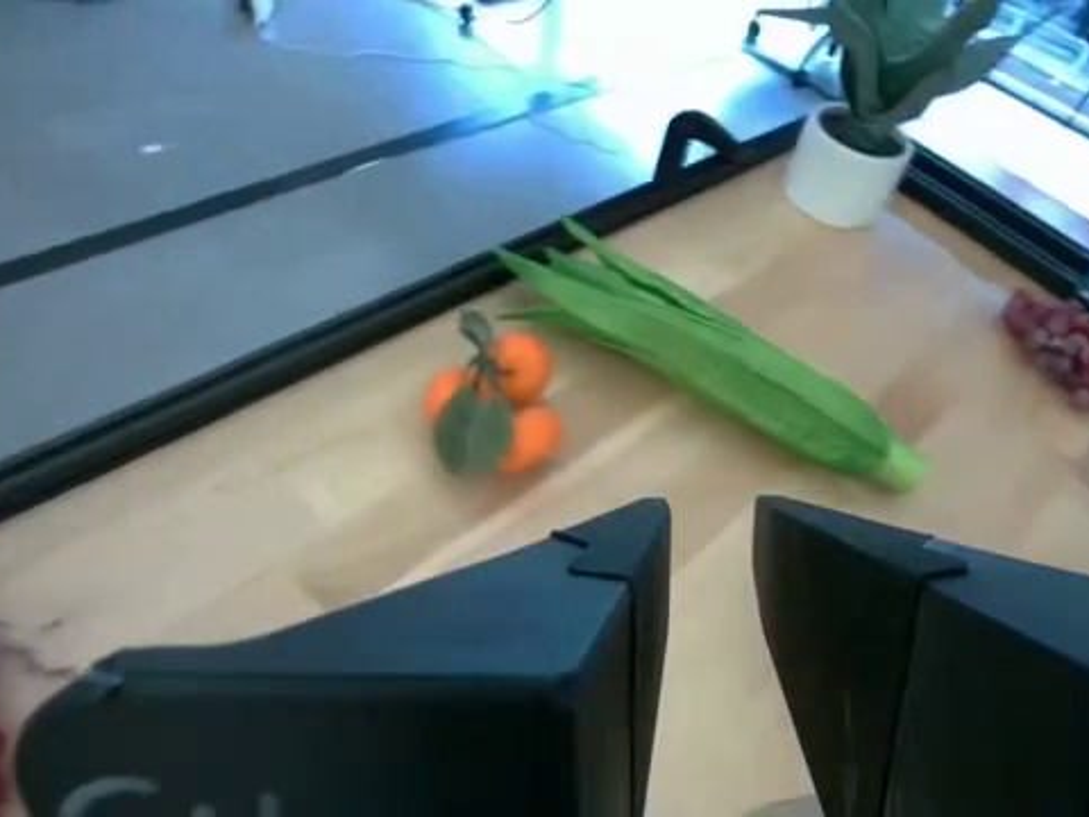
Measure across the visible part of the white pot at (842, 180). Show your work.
Real size ≈ 9.3 cm
Edge pixels: (797, 146), (891, 193)
Size in pixels = sqrt((891 - 797)^2 + (193 - 146)^2) = 105 px
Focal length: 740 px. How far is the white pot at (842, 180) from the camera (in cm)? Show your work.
Distance from the camera = focal length * real size / size in pixels = 740 * 9.3 / 105 = 65.5 cm
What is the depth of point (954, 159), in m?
0.782
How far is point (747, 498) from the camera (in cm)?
46.4
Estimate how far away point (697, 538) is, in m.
0.435
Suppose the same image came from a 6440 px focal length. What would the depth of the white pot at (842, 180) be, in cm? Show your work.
Distance from the camera = focal length * real size / size in pixels = 6440 * 9.3 / 105 = 570.4 cm
